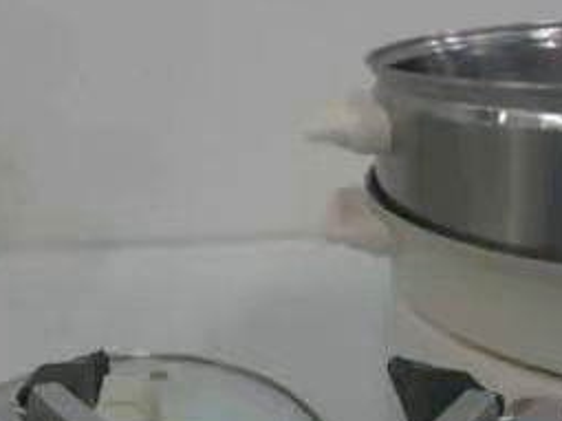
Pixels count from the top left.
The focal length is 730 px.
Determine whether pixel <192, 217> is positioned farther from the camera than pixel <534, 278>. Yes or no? yes
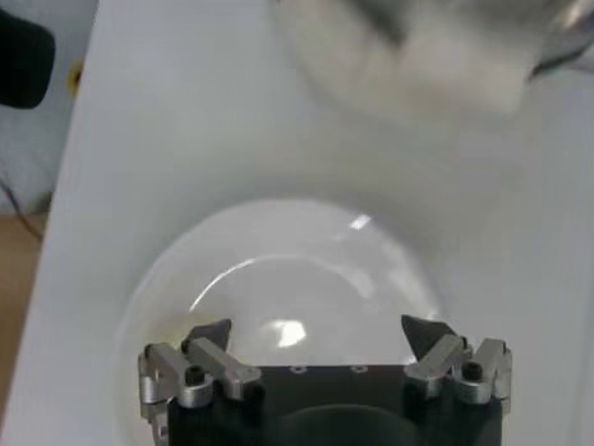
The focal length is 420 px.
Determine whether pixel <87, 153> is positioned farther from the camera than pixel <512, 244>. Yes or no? no
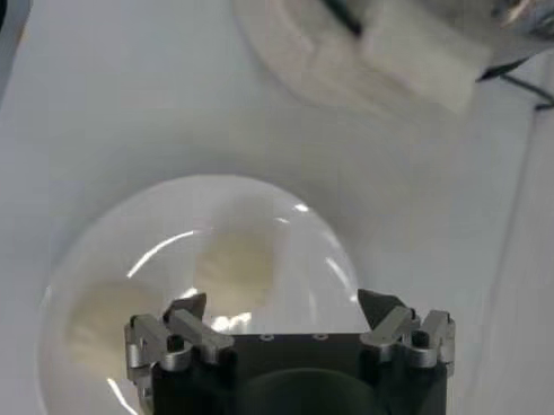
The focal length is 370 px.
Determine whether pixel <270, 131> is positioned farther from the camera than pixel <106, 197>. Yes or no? yes
